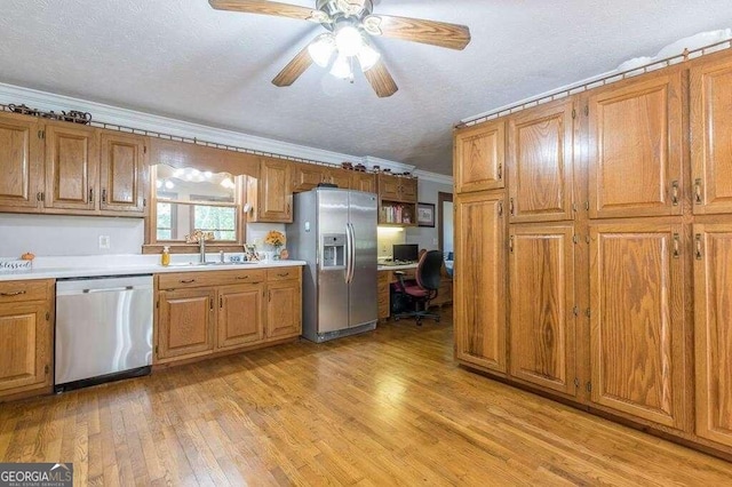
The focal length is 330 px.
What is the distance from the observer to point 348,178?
4754mm

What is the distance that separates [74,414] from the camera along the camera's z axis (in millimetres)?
2217

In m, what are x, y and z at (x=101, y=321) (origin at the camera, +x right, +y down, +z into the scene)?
(-2.14, 0.63, 2.70)

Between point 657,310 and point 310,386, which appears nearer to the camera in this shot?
point 657,310

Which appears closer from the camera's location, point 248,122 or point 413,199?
point 248,122

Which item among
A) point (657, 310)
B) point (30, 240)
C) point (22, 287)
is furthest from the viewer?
point (30, 240)

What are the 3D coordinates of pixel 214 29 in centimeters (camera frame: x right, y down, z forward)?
(-96, -136, 212)

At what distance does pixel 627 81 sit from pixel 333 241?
2945 millimetres

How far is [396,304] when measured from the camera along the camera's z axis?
16.9ft

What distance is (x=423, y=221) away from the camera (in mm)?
6172

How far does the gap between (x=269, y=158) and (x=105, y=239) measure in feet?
6.05

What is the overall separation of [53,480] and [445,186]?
6.28 meters

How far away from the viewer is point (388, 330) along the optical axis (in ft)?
14.2

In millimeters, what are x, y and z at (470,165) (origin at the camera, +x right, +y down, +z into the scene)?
(900, -674, 2873)

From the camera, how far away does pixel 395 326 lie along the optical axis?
457 cm

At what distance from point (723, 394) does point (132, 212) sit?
4.44m

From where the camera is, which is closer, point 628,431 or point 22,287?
point 628,431

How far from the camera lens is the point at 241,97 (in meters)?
3.06

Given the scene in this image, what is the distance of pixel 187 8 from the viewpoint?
1.93 m

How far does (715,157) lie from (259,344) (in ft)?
12.6

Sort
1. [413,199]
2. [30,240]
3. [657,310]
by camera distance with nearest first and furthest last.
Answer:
[657,310] → [30,240] → [413,199]

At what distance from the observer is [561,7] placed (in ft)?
6.36

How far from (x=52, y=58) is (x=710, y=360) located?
4572 millimetres
